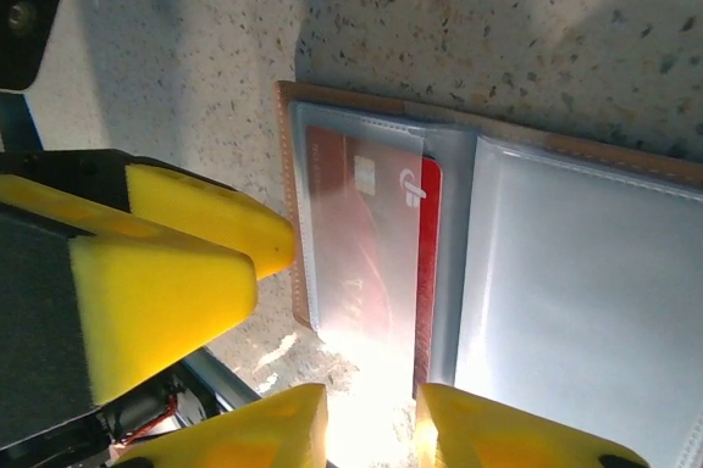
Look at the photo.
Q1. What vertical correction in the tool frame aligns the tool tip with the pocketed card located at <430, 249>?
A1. 1.0cm up

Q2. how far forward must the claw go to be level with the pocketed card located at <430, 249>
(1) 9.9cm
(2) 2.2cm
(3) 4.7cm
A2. 3

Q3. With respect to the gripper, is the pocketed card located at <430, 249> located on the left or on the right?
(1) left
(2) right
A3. 2

